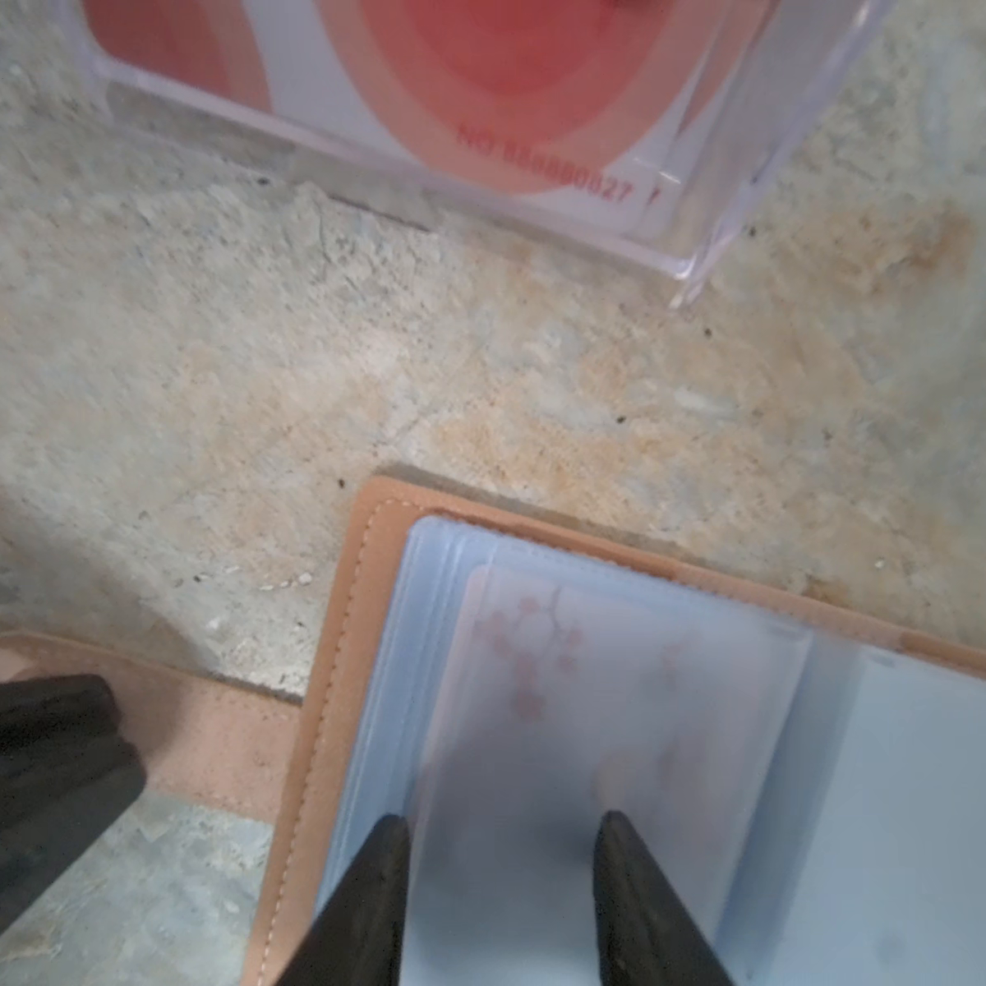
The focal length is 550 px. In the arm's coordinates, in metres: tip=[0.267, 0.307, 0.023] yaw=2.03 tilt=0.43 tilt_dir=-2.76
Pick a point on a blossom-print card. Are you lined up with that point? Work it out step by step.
Blossom-print card: at (585, 683)
Going straight down, the gripper lands at: (500, 840)
Gap right in the picture ≈ 0.014 m
Gap up in the picture ≈ 0.026 m
Picture right, in the arm's axes = (cos(yaw), sin(yaw)) = (cos(2.03), sin(2.03)) = (-0.443, 0.896)
Picture up, in the arm's axes = (-sin(yaw), cos(yaw)) = (-0.896, -0.443)
Move = gap right × picture right + gap up × picture up = 0.014 × (-0.443, 0.896) + 0.026 × (-0.896, -0.443) = (-0.029, 0.001) m
Target = tip + move = (0.267, 0.307) + (-0.029, 0.001) = (0.238, 0.308) m
Length of the move = √((-0.029)² + 0.001²) = 0.029 m
Lined up (within 0.02 m)? 0.029 ≥ 0.02, so no
